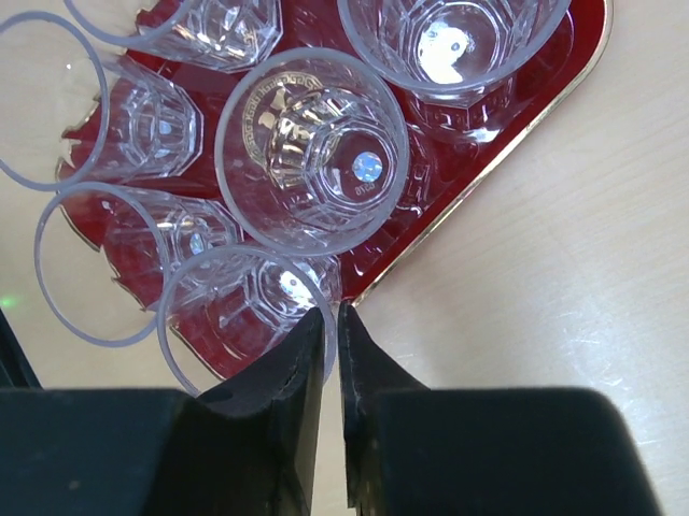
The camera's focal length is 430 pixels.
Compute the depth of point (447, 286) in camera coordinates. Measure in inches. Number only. 7.9
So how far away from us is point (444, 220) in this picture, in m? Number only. 0.194
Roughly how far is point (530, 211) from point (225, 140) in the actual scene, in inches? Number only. 5.1
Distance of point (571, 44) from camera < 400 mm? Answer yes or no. yes
